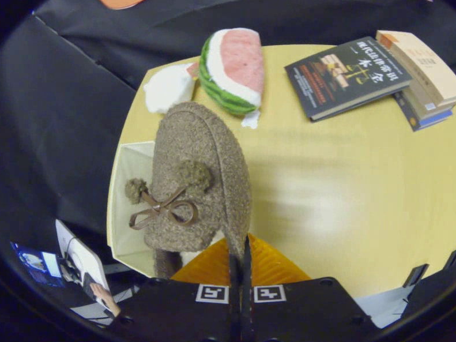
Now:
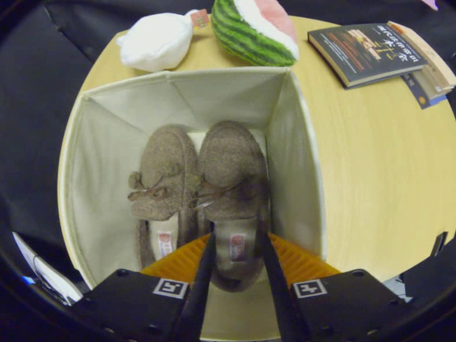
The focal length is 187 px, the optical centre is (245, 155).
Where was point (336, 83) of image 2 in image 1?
[303, 116]
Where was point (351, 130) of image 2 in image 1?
[307, 161]
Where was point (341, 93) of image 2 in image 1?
[307, 127]
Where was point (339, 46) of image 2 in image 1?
[308, 79]
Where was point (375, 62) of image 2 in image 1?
[339, 91]
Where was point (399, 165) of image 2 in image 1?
[361, 193]
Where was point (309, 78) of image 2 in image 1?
[279, 114]
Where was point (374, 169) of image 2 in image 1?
[325, 196]
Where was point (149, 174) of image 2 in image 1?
[158, 186]
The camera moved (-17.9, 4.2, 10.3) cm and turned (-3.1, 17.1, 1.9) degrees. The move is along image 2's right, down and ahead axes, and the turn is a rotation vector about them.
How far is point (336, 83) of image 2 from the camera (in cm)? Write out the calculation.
In image 1: (303, 116)
Lens distortion: too large to triangulate
Depth ≈ 32.2 cm
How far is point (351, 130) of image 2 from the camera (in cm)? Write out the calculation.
In image 1: (307, 161)
Lens distortion: too large to triangulate
Depth ≈ 29.7 cm
